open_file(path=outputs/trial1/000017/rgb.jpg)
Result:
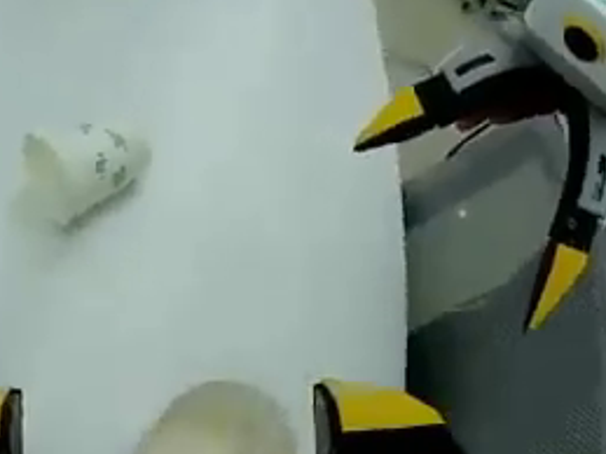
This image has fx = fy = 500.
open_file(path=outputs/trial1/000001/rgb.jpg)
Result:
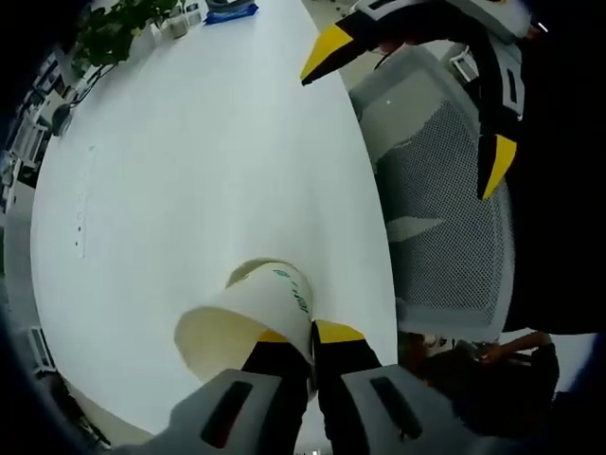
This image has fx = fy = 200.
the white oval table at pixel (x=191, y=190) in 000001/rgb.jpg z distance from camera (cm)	25.3
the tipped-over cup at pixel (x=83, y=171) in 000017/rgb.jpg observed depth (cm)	31.8
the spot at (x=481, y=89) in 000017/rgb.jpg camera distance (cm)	27.0
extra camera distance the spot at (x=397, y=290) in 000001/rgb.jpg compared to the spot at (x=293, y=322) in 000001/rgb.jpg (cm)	20.5
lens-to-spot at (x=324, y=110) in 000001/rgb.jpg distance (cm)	29.8
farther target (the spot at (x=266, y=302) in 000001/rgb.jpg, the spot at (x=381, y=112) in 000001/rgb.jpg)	spot at (x=381, y=112) in 000001/rgb.jpg
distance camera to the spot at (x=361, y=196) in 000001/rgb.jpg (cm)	28.4
